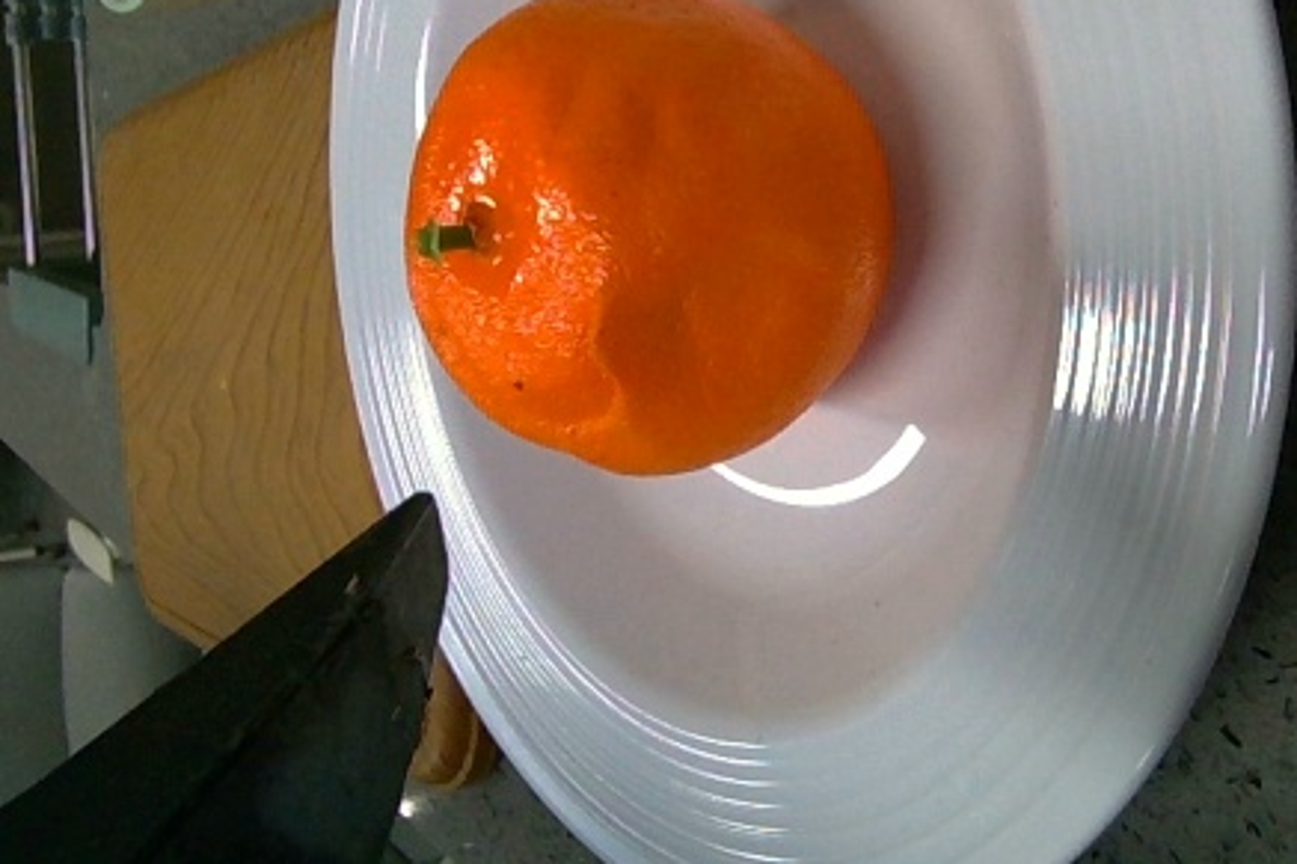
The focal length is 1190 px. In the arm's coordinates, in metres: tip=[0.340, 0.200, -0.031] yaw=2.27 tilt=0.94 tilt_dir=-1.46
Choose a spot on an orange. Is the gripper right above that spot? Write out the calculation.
Orange: pixel (651, 203)
Spot straight below the gripper: (1145, 464)
Error right in the image ≈ -0.057 m
Error up in the image ≈ 0.027 m
Image right, in the arm's axes = (cos(yaw), sin(yaw)) = (cos(2.27), sin(2.27)) = (-0.644, 0.765)
Image up, in the arm's axes = (-sin(yaw), cos(yaw)) = (-0.765, -0.644)
Move = error right * image right + error up * image up = -0.057 * (-0.644, 0.765) + 0.027 * (-0.765, -0.644) = (0.016, -0.061) m
Target = tip + move = (0.340, 0.200) + (0.016, -0.061) = (0.356, 0.139) m
Distance to move = sqrt(0.016^2 + (-0.061)^2) = 0.063 m
Lined up (within 0.02 m)? 0.063 >= 0.02, so no
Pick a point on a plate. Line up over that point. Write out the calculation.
Plate: pixel (844, 678)
Spot straight below the gripper: (1145, 464)
Error right in the image ≈ -0.054 m
Error up in the image ≈ -0.042 m
Image right, in the arm's axes = (cos(yaw), sin(yaw)) = (cos(2.27), sin(2.27)) = (-0.644, 0.765)
Image up, in the arm's axes = (-sin(yaw), cos(yaw)) = (-0.765, -0.644)
Move = error right * image right + error up * image up = -0.054 * (-0.644, 0.765) + (-0.042) * (-0.765, -0.644) = (0.067, -0.014) m
Target = tip + move = (0.340, 0.200) + (0.067, -0.014) = (0.407, 0.186) m
Distance to move = sqrt(0.067^2 + (-0.014)^2) = 0.068 m
Lined up already (within 0.02 m)? 0.068 >= 0.02, so no
